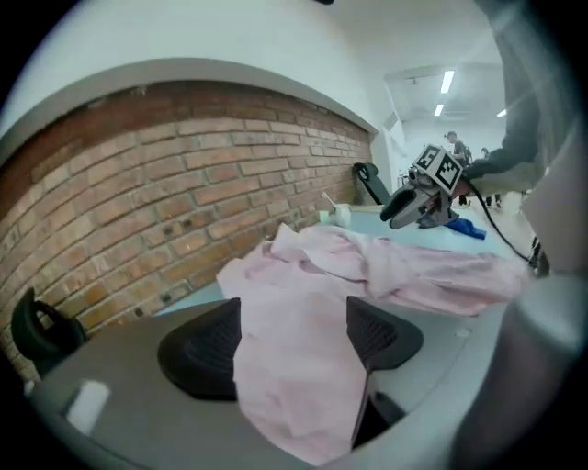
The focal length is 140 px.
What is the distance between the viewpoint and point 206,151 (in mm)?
368

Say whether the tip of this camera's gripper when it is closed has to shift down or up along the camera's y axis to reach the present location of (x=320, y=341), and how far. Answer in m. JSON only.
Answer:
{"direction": "down", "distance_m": 0.112}

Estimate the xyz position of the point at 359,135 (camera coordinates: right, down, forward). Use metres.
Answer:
(0.667, -0.986, 1.146)

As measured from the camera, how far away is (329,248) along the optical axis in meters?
0.412

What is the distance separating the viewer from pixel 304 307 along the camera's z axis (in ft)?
0.804

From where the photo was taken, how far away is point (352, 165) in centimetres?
104.3

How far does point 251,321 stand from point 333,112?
4.171 feet

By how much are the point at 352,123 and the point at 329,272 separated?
136.3 centimetres

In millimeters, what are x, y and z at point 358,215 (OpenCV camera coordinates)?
(365, -100, 728)

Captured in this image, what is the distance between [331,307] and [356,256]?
0.169 m

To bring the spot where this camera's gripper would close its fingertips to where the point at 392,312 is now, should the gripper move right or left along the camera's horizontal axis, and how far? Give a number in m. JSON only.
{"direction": "right", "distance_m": 0.039}

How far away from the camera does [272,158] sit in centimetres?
54.0

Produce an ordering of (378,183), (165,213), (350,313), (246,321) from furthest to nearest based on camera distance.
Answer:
(378,183)
(165,213)
(246,321)
(350,313)

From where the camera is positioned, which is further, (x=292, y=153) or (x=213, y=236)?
(x=292, y=153)

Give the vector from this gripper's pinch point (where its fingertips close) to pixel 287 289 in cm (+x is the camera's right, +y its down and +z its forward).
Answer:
(-2.1, 7.0, 18.0)

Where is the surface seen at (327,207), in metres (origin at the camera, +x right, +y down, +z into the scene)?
(0.210, -0.161, 0.828)

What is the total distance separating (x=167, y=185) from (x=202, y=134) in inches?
7.95

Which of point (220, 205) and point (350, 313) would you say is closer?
point (350, 313)

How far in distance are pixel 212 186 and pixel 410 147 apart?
6.870m

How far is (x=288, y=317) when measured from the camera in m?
0.232

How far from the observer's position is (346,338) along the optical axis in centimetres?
17.4

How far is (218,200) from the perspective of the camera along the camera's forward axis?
419 mm

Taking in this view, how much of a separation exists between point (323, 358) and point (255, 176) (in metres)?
0.557

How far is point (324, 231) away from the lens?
0.510 metres

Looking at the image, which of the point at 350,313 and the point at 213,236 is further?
the point at 213,236

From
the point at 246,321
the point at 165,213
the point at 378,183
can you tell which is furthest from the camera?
the point at 378,183

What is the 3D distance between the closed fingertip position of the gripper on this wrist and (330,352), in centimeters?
13.5
